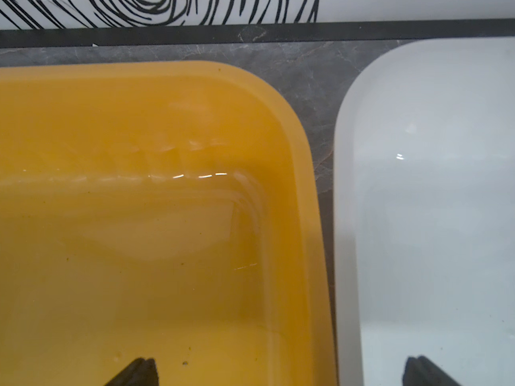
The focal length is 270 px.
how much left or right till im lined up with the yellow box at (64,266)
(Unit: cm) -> Left: 13.2 cm.
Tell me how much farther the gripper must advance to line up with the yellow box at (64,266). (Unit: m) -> 0.073 m.
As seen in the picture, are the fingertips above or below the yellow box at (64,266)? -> Below.
